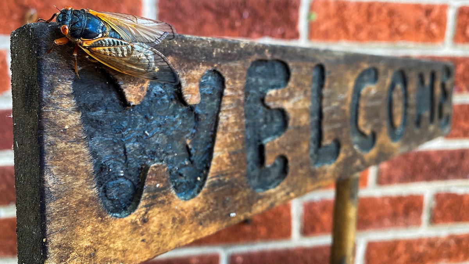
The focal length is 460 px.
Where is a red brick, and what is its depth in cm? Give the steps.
Location: (365, 214)
Endpoints: (302, 219), (422, 208)
Size in pixels = sqrt((422 - 302)^2 + (219 - 208)^2) = 121 px
True size ≈ 19.0 cm
Depth = focal length * true size / size in pixels = 460 * 19.0 / 121 = 72.2 cm
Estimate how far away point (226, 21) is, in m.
0.589
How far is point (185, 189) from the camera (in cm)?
32.4
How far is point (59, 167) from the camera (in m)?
0.259
